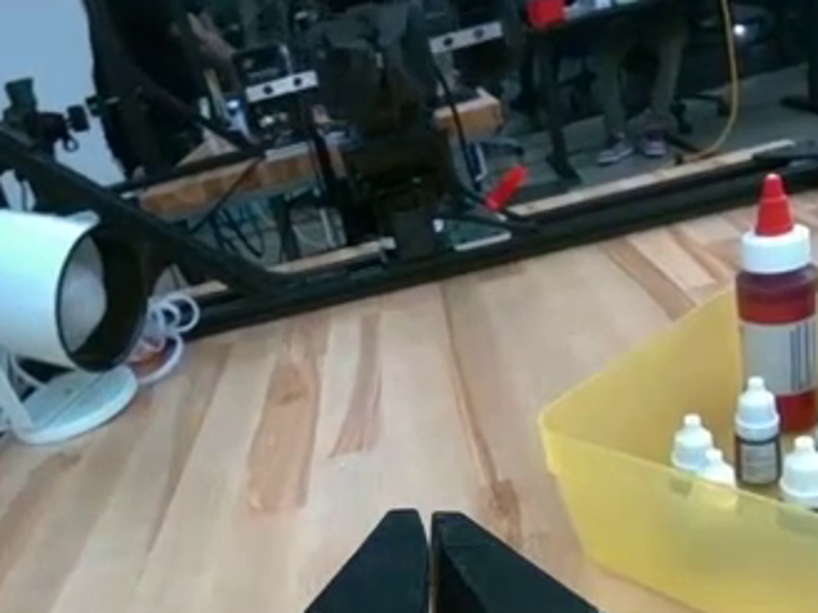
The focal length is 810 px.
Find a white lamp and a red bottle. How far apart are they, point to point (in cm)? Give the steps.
White lamp: at (8, 282), depth ≈ 54.7 cm
Red bottle: at (779, 280), depth ≈ 35.2 cm
Difference in the image plane ≈ 42.2 cm
Depth difference = 54.7 - 35.2 = 19.5 cm
Straight-line distance = √(difference in the image plane² + depth difference²) = √(42.2² + 19.5²) = 46.5 cm
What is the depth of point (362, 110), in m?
0.52
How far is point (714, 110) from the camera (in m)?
4.44
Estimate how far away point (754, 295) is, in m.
0.36
